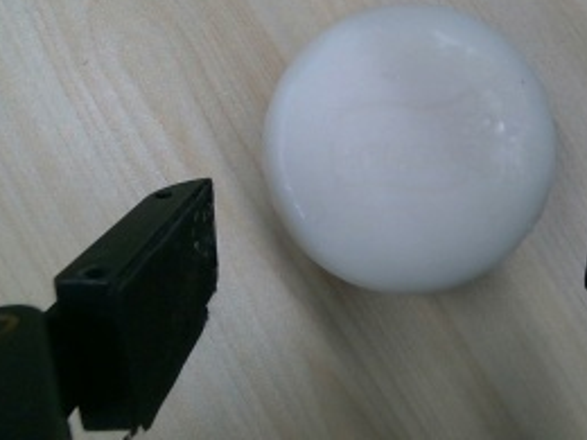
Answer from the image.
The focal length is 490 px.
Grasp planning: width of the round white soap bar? Approximately 6.1 centimeters.
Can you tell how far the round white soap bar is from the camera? Roughly 10.3 centimeters.
